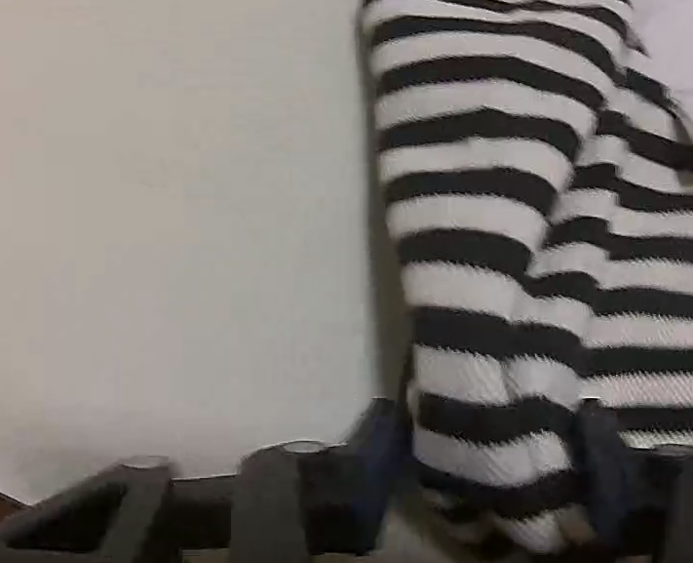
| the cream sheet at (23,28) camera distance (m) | 0.198 |
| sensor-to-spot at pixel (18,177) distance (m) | 0.187 |
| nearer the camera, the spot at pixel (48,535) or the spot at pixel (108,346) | spot at pixel (48,535) |
